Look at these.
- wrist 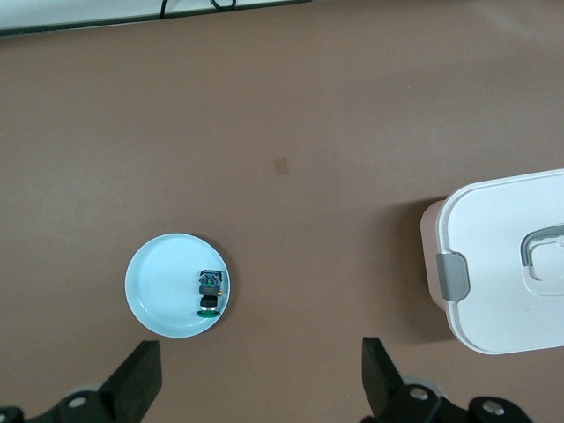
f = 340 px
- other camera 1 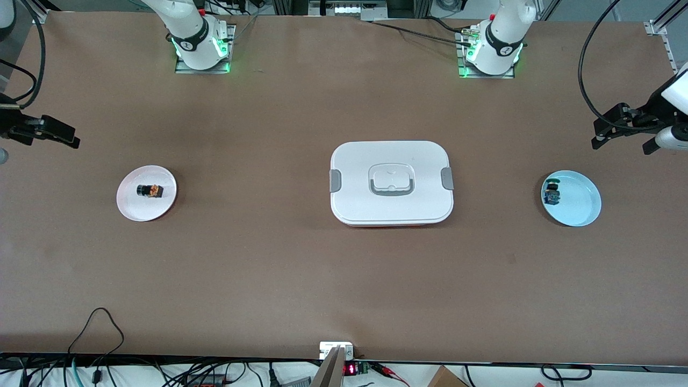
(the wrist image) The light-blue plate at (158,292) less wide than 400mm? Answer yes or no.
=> yes
